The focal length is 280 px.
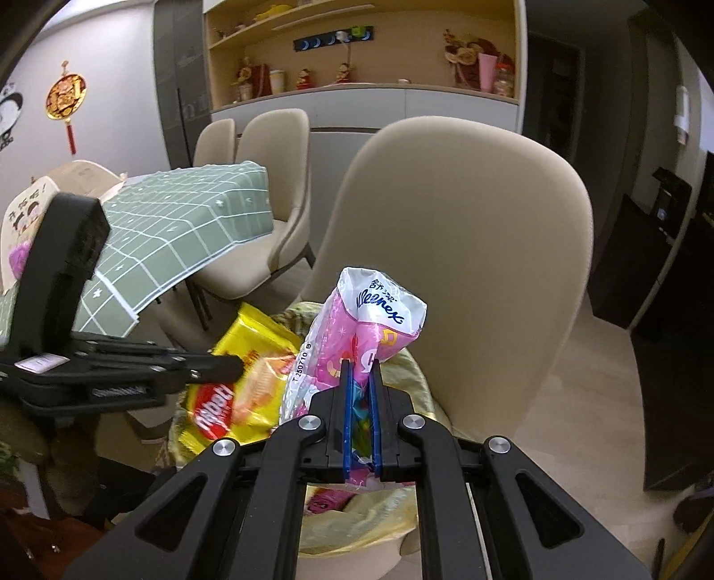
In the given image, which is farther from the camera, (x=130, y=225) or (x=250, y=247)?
(x=250, y=247)

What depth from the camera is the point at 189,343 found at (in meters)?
1.161

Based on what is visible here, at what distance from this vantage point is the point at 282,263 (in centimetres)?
89.6

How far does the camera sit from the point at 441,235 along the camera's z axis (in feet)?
1.095

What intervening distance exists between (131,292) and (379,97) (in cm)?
104.6

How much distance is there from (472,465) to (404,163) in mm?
367

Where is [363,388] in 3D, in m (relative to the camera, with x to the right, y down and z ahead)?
(0.002, 0.034, 0.102)

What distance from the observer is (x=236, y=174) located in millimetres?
485

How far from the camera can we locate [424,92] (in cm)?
76.5

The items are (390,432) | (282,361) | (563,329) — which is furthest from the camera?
(563,329)

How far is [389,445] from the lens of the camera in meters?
0.070

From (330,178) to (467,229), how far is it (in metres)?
1.016

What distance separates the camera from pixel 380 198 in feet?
1.245

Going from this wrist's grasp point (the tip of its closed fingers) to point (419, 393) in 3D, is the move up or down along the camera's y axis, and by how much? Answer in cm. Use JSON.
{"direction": "down", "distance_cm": 3.7}

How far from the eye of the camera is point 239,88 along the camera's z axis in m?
1.203

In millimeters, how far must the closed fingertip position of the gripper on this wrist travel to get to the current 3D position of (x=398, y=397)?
38

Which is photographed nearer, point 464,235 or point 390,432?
point 390,432

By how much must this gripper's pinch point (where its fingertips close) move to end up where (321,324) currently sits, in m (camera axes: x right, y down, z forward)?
(-0.019, -0.025, 0.006)

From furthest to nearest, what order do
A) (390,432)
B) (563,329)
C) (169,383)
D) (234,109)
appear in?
1. (234,109)
2. (563,329)
3. (169,383)
4. (390,432)

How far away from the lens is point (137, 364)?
0.096 m

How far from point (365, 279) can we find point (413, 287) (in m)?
0.255

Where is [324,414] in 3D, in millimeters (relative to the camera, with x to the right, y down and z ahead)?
(-11, 37, 84)

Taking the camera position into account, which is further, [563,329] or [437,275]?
[437,275]

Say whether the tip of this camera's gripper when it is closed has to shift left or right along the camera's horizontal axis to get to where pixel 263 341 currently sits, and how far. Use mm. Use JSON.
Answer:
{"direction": "left", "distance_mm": 66}

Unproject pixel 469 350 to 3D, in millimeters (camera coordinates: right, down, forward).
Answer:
(147, 66, 339)

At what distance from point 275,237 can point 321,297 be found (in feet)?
1.745

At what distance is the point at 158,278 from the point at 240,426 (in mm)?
227
